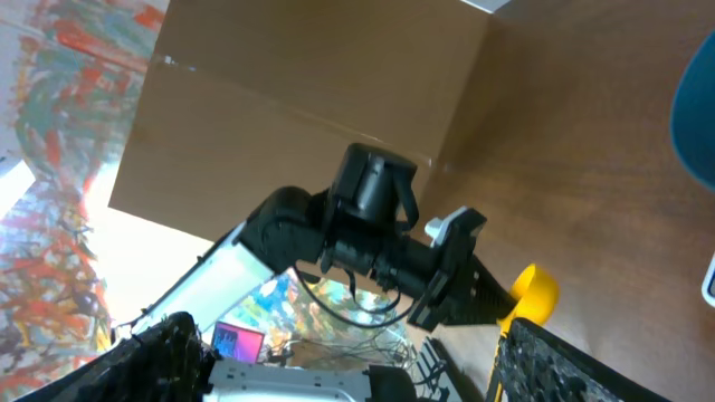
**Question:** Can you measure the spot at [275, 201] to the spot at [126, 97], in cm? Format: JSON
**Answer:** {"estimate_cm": 235}

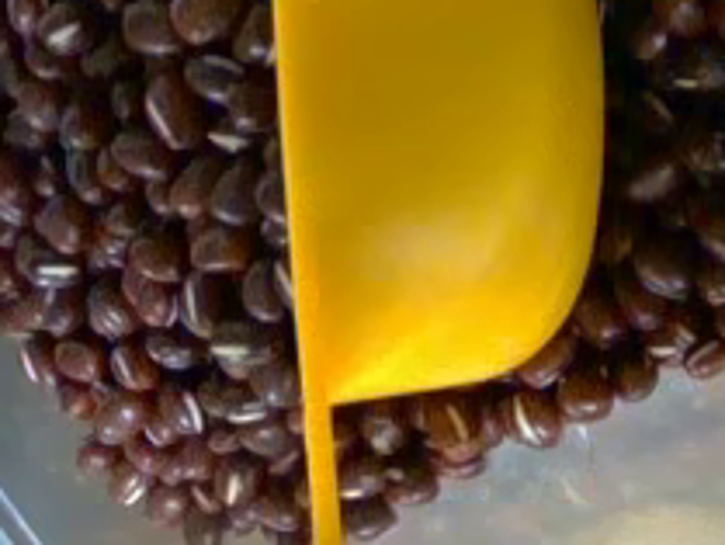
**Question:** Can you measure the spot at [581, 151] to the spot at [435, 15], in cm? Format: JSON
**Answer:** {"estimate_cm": 2}

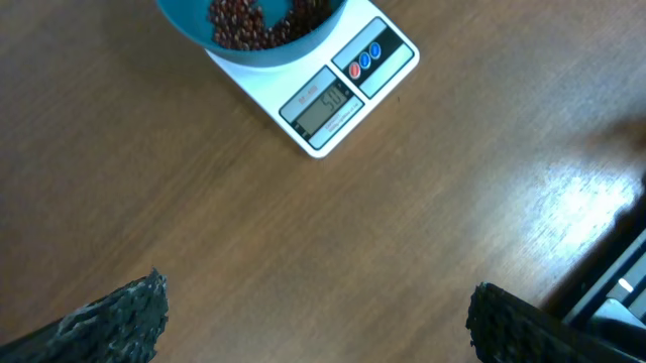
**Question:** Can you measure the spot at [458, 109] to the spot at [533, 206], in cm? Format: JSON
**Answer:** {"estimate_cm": 12}

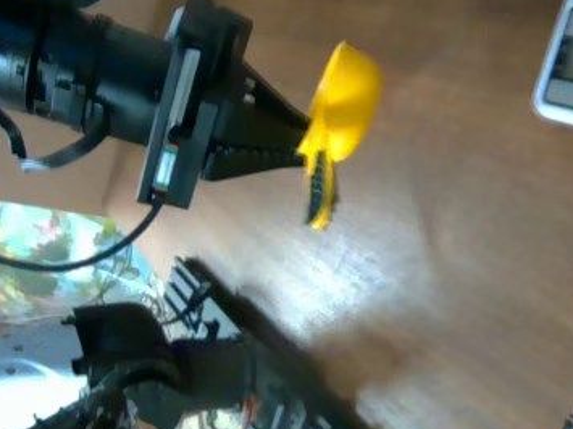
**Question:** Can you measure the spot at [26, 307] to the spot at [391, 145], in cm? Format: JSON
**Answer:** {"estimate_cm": 267}

